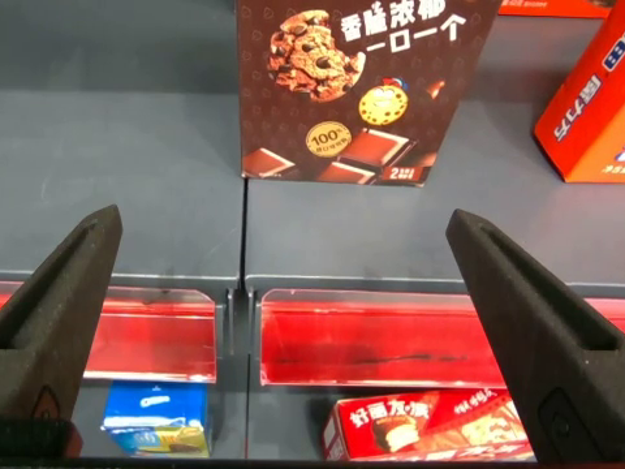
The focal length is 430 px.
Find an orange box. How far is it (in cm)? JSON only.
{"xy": [604, 132], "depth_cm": 19.9}
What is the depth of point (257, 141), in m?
0.200
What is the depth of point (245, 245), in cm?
19.8
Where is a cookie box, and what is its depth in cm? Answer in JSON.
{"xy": [436, 425], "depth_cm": 44.4}
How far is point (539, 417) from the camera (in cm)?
8.4
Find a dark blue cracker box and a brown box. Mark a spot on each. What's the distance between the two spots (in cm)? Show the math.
Dark blue cracker box: pixel (156, 411), depth ≈ 42.5 cm
Brown box: pixel (356, 67), depth ≈ 17.0 cm
Gap in the image plane ≈ 28.1 cm
Depth gap = 42.5 − 17.0 = 25.5 cm
Distance = √(gap in the image plane² + depth gap²) = √(28.1² + 25.5²) = 37.9 cm
